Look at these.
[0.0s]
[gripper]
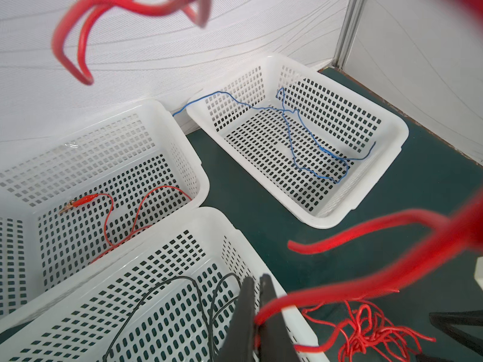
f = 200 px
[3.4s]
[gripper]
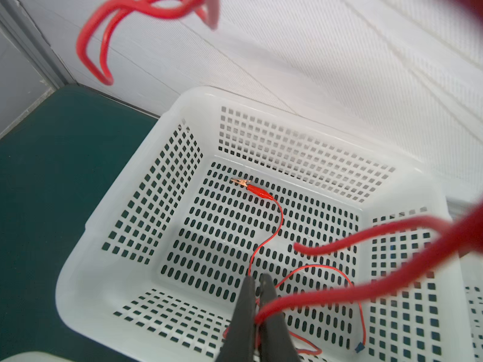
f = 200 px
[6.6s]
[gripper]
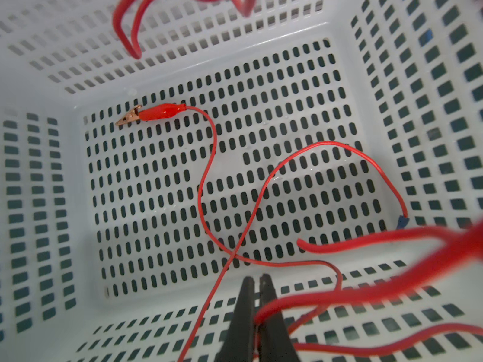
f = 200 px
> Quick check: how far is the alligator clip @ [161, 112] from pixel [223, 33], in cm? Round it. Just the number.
9
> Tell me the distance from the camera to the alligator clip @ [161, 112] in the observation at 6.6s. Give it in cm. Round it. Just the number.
20
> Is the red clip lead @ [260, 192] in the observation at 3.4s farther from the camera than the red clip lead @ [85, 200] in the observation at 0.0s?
no
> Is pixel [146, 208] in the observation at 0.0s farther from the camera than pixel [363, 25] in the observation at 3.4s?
yes
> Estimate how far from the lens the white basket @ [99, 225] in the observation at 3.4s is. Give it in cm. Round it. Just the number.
20
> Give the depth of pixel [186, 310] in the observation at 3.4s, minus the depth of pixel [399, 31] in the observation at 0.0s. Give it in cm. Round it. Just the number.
-23
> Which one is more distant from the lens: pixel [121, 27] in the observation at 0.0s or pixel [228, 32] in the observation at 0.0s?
pixel [228, 32] in the observation at 0.0s
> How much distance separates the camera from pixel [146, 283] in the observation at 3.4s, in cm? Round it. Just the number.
25
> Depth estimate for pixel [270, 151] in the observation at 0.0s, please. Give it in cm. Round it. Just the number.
45
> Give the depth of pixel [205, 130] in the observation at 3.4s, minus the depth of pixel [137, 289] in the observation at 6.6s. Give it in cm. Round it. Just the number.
11
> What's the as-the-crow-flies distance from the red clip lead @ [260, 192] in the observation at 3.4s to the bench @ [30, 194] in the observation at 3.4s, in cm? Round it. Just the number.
33
